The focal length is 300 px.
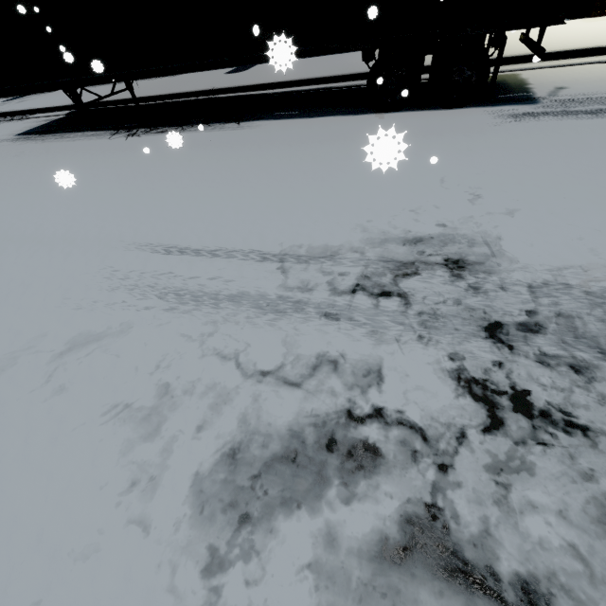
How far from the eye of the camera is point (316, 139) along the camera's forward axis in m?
6.02

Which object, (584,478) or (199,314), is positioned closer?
(584,478)

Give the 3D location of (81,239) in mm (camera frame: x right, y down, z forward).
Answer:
(-3141, -908, 4305)

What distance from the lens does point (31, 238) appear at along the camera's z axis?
15.0 ft

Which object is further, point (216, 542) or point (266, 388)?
point (266, 388)

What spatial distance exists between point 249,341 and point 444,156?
13.9 feet

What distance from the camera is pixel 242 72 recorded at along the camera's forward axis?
39.7ft

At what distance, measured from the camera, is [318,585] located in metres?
1.45

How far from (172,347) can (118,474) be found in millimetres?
996

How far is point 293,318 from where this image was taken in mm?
2697

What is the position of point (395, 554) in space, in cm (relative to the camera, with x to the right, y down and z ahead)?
(46, 124, 150)

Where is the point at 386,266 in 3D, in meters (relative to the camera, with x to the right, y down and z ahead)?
(0.84, -0.37, 3.04)

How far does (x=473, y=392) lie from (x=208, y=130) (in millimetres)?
8256

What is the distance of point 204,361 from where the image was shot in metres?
2.50

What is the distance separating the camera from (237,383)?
230 centimetres

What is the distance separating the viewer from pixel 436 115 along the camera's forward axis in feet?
20.1

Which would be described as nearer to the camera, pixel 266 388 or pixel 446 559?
pixel 446 559

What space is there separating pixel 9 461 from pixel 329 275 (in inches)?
112

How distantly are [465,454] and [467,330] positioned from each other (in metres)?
0.96

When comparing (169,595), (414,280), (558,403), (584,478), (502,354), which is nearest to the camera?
(169,595)

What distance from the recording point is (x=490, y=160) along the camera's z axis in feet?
14.3

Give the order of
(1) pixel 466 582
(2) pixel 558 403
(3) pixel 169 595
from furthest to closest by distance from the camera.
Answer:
(2) pixel 558 403 > (3) pixel 169 595 > (1) pixel 466 582

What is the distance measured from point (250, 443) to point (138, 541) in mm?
757
